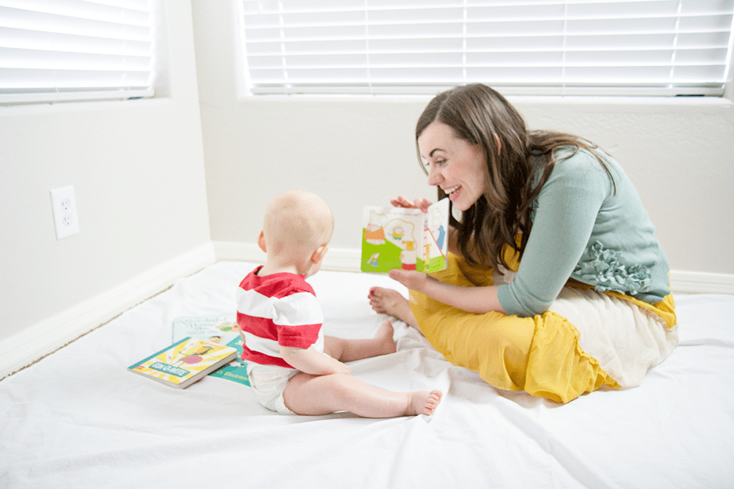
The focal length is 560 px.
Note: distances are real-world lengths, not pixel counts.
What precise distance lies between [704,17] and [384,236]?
1.32 m

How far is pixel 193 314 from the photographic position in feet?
5.35

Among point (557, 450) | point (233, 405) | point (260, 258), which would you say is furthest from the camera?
point (260, 258)

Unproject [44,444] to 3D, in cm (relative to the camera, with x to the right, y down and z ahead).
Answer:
(-60, 37, 103)

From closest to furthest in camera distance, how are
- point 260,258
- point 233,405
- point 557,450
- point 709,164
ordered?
point 557,450 → point 233,405 → point 709,164 → point 260,258

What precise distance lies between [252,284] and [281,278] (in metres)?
0.08

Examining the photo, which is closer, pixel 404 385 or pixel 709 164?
pixel 404 385

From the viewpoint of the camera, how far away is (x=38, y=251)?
4.78 feet

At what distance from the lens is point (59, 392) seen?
4.00 feet

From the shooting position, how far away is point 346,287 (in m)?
1.85

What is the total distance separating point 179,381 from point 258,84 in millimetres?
1326

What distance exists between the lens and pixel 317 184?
213 centimetres

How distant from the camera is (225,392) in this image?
1.23 m

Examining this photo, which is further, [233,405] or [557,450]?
[233,405]

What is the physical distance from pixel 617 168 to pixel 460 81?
87cm

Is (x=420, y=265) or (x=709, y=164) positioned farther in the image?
(x=709, y=164)

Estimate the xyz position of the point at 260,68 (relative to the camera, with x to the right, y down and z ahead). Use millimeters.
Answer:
(-407, -673, 2137)

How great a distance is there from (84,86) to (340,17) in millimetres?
906

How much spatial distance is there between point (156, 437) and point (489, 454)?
610mm

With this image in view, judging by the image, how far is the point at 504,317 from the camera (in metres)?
1.20

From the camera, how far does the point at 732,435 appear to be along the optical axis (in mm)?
1026

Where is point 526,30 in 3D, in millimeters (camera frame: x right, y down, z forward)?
(540, -723, 1887)

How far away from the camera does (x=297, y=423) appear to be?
3.59ft
